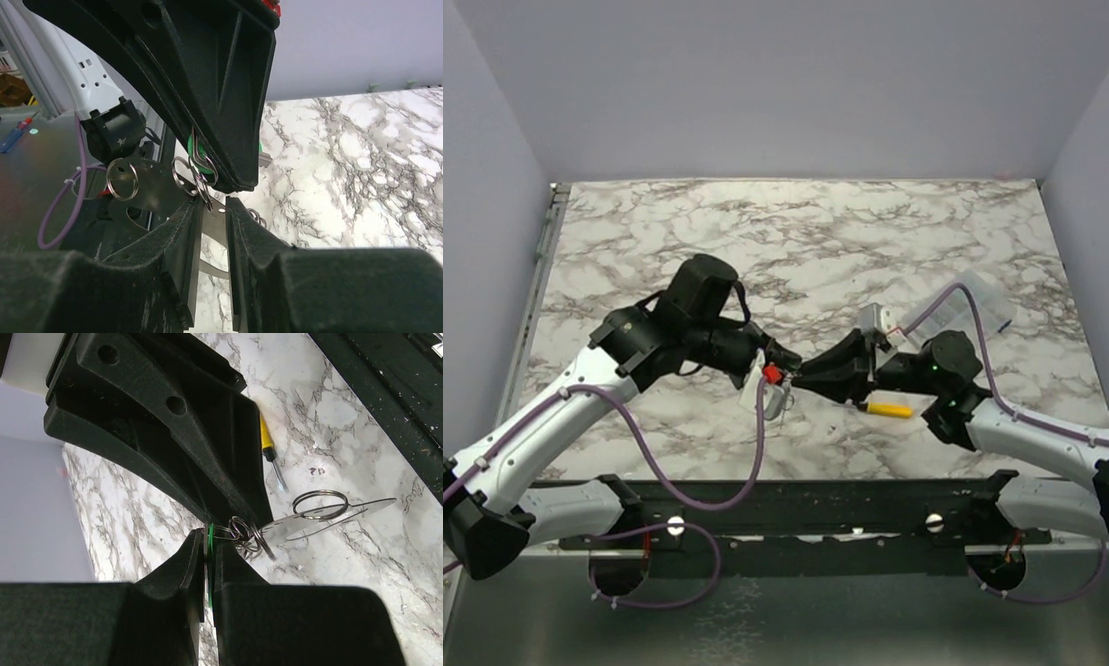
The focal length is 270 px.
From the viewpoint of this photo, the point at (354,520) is 33.3 cm away.
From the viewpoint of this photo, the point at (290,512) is 38.4 cm away.
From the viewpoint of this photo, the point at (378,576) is 31.7 cm away.
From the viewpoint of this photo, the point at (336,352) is 34.9 cm away.
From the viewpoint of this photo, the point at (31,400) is 69.7 cm away.
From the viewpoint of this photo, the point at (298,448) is 37.8 cm away.
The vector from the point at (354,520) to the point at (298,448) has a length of 12.1 cm.
